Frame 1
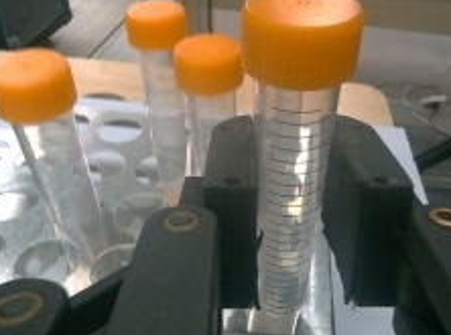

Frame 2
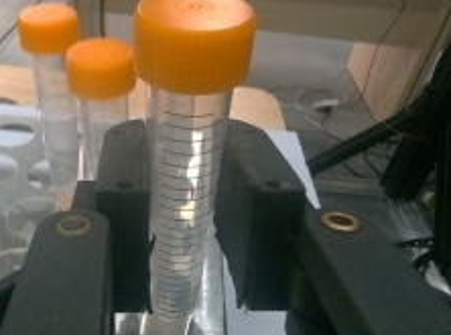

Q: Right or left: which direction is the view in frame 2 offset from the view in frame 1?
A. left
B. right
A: B
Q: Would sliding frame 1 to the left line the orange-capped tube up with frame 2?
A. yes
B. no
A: A
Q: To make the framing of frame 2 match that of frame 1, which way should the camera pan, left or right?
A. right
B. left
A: B
